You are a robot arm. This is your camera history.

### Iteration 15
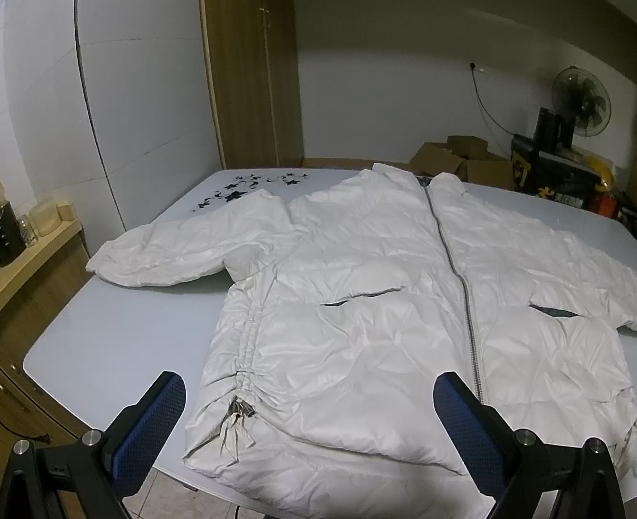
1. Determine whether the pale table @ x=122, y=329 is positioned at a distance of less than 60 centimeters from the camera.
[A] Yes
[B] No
A

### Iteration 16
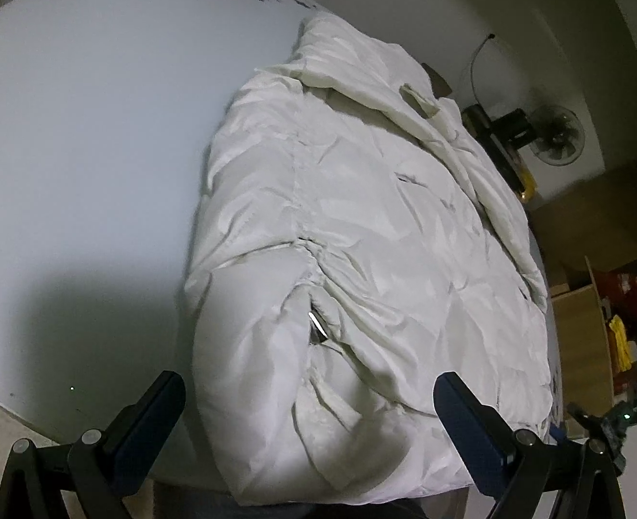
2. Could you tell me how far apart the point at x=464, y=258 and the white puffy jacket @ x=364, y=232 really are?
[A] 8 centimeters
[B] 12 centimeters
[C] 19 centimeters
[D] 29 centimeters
B
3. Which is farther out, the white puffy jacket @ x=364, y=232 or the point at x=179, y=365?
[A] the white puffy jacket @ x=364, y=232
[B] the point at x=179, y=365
A
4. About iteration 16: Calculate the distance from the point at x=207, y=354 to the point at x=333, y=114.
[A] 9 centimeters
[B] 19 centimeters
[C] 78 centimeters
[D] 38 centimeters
B
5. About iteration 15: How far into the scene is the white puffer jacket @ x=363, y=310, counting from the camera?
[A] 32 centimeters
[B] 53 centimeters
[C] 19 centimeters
A
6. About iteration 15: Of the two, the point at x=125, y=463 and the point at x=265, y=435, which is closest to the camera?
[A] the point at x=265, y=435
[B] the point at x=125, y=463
B
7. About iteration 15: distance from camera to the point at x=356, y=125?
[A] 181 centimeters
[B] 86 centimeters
A
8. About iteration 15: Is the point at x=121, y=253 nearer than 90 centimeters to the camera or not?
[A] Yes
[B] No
A
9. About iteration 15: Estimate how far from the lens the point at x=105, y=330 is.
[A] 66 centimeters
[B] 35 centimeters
B
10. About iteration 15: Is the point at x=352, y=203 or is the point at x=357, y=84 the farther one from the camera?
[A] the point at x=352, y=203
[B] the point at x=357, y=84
B
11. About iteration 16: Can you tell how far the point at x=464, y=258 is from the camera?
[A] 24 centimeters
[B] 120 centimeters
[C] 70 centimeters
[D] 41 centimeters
A
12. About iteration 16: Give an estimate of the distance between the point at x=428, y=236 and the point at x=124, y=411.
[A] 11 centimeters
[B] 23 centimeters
B
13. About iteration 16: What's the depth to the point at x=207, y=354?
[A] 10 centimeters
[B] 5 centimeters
A
